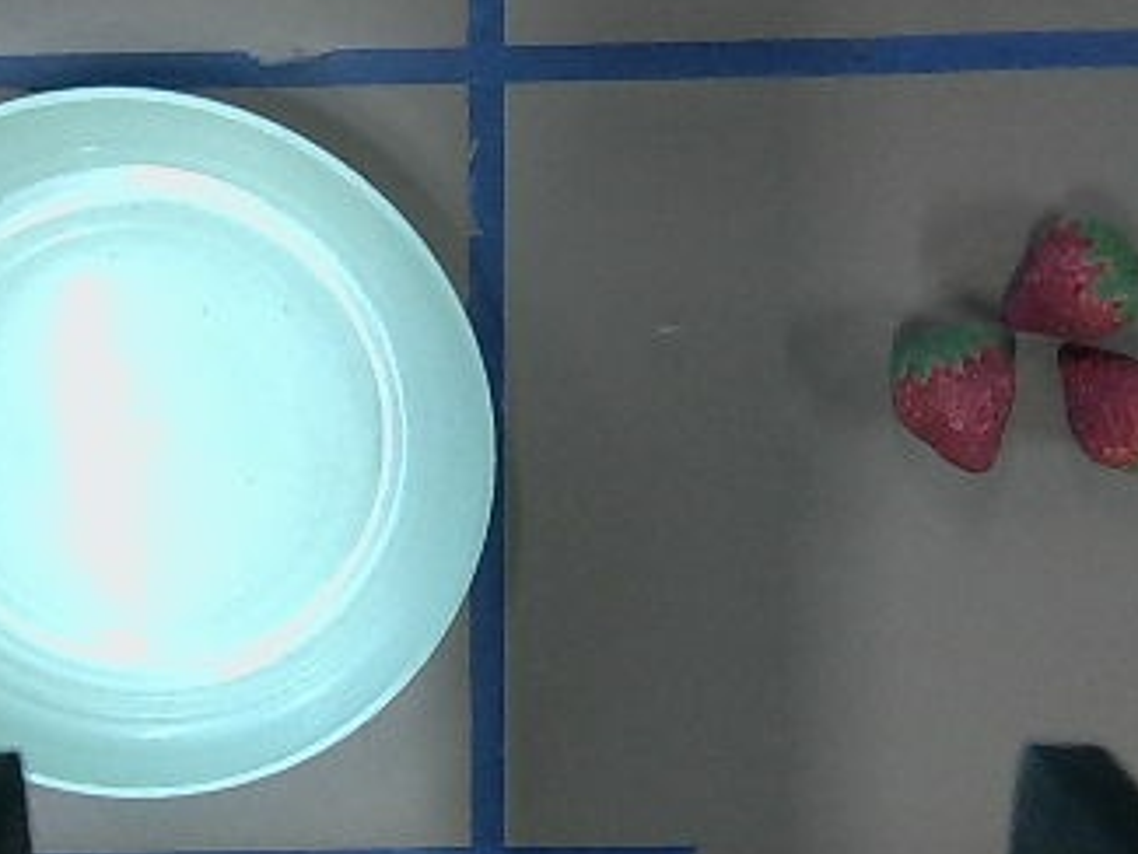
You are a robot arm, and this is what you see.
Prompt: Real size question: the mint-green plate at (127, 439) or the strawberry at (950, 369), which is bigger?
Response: The mint-green plate

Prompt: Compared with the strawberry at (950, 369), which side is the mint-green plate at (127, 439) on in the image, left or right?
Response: Left

